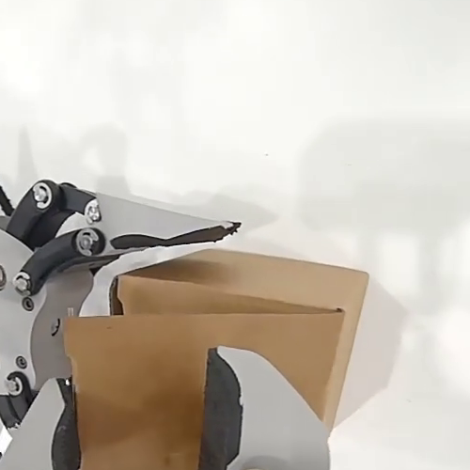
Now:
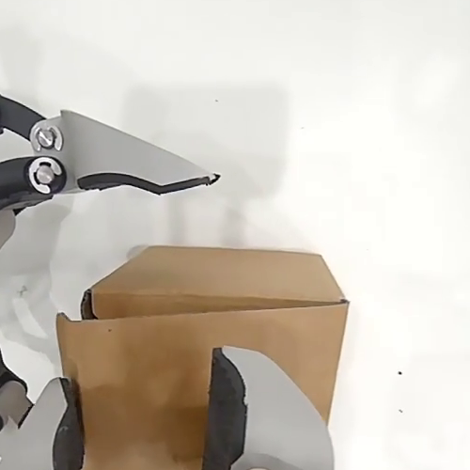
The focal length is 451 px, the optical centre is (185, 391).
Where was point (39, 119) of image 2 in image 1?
[91, 199]
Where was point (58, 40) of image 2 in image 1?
[138, 130]
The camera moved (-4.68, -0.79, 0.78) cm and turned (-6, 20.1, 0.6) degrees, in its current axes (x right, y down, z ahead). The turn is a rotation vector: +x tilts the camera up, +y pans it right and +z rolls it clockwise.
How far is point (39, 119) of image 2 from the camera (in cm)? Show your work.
Match in image 1: (91, 199)
Lens distortion: too large to triangulate
Estimated depth ≈ 13.0 cm
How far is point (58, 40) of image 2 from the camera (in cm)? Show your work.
Match in image 1: (138, 130)
Lens distortion: too large to triangulate
Estimated depth ≈ 18.3 cm
